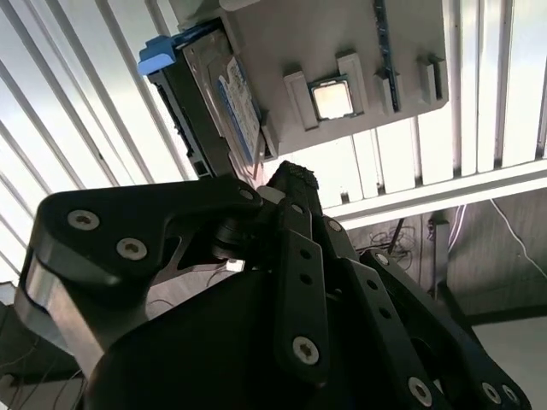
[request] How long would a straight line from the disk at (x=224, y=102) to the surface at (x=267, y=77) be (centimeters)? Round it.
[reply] ~12 cm
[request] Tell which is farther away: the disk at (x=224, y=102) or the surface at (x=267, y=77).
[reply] The surface at (x=267, y=77)
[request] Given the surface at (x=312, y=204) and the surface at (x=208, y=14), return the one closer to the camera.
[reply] The surface at (x=312, y=204)
